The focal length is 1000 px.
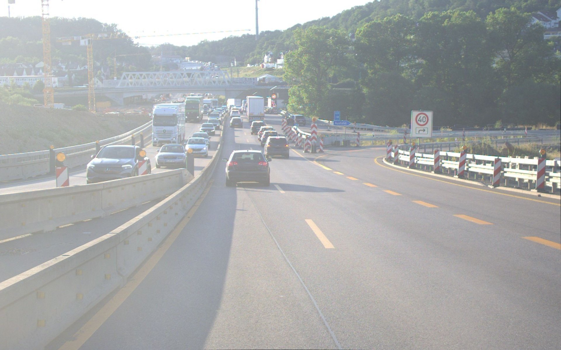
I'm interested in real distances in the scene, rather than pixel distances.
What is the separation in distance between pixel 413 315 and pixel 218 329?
200 centimetres

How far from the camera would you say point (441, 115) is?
5951cm

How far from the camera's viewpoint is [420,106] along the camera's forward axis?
195 feet

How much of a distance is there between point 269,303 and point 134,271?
2.30 meters

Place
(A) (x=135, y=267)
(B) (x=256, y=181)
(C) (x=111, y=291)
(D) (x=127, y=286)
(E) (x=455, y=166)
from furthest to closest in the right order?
(E) (x=455, y=166) → (B) (x=256, y=181) → (A) (x=135, y=267) → (D) (x=127, y=286) → (C) (x=111, y=291)

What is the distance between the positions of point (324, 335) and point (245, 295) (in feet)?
7.71

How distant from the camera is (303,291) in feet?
36.8

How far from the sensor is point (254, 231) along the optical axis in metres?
19.4

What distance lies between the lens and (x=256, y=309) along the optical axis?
32.6 ft

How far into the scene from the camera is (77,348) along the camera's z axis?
7953 mm

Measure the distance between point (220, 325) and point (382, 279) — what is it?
3.68 meters

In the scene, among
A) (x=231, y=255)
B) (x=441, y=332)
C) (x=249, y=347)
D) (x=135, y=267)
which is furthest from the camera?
(x=231, y=255)

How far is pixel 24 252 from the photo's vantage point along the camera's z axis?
1513 cm

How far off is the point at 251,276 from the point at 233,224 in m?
8.71

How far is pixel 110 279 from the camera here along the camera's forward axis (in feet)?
34.0

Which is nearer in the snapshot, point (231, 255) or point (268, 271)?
point (268, 271)

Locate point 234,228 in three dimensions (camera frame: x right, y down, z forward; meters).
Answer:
(-0.88, 1.14, 20.22)

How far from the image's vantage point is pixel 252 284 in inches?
464

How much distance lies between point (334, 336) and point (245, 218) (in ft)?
47.5

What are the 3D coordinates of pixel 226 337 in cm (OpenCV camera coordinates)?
(-44, 140, 846)

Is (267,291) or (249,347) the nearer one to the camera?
(249,347)

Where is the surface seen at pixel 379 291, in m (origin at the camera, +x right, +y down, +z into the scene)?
(1.15, 1.35, 11.35)

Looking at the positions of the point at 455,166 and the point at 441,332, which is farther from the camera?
the point at 455,166
